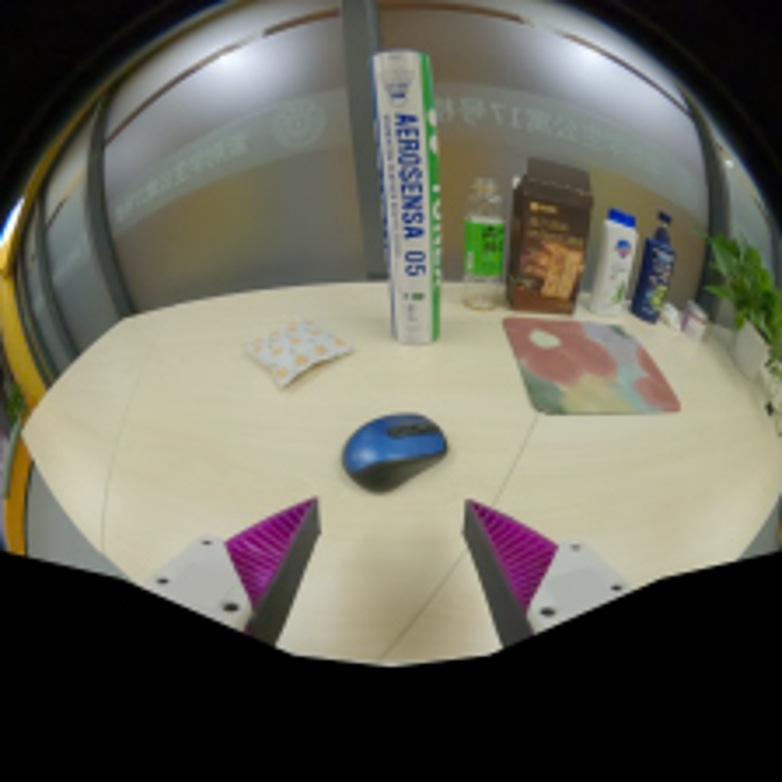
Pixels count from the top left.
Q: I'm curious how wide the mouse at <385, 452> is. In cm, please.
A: That'd be about 5.5 cm.
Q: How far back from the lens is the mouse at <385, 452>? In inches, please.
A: Approximately 9.4 in.
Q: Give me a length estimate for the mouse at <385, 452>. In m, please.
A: 0.084 m, roughly.
